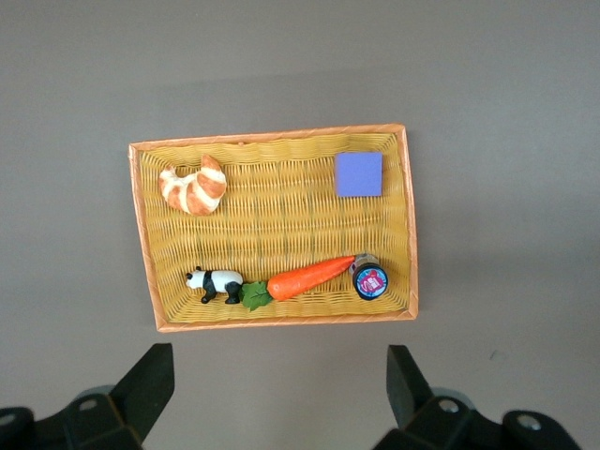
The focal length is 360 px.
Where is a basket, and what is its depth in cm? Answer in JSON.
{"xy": [279, 219], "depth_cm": 58.7}
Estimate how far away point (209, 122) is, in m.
0.58
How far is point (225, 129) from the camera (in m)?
0.58
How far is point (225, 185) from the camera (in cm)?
55.5
